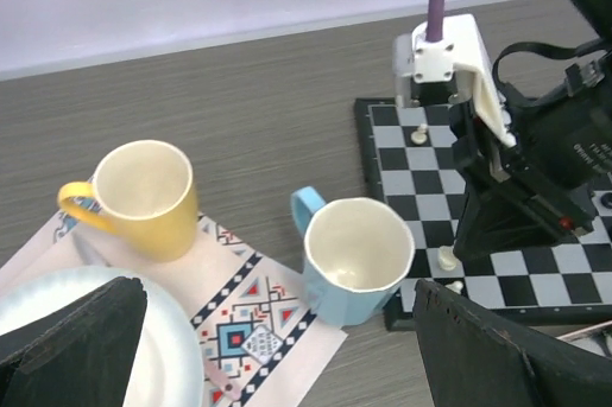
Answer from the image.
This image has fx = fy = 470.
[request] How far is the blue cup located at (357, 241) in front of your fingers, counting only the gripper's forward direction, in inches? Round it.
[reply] 7 inches
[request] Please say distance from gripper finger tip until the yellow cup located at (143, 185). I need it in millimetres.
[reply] 323 millimetres
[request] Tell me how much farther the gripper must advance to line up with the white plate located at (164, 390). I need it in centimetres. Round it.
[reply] 6 centimetres
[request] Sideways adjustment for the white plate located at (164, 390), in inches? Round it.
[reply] Left: 4 inches
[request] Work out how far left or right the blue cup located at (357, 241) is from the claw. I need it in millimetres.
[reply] Right: 65 millimetres
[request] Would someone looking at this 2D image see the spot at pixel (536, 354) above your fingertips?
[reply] No
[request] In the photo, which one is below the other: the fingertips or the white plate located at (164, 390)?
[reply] The white plate located at (164, 390)
